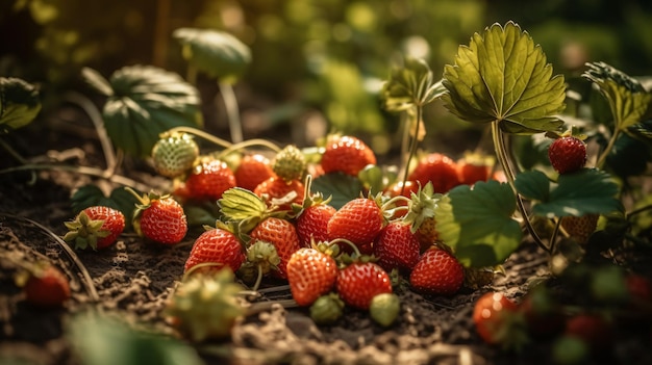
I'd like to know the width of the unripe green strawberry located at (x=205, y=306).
Maybe 3.2 cm.
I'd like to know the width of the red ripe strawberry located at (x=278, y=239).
Maybe 2.5 cm.
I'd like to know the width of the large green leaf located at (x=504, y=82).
Maybe 6.4 cm.
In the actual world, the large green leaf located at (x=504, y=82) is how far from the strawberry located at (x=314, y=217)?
My estimate is 12.7 cm.
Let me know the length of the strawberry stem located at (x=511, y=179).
I'd put the strawberry stem located at (x=511, y=179) at 8.0 cm.
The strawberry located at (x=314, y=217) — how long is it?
About 3.8 cm, I think.
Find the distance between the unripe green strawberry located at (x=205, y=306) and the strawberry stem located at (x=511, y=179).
18.7 cm
